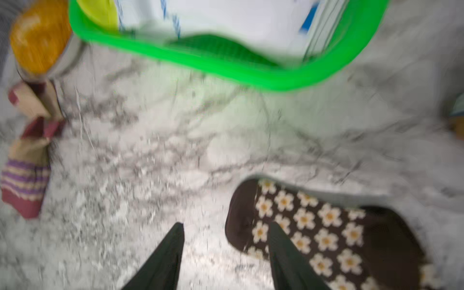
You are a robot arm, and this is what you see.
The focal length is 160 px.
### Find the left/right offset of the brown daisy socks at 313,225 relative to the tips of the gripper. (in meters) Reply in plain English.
To line the gripper up with the brown daisy socks at 313,225, it needs to move 0.102 meters to the right.

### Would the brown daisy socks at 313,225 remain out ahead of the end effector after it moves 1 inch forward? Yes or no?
yes

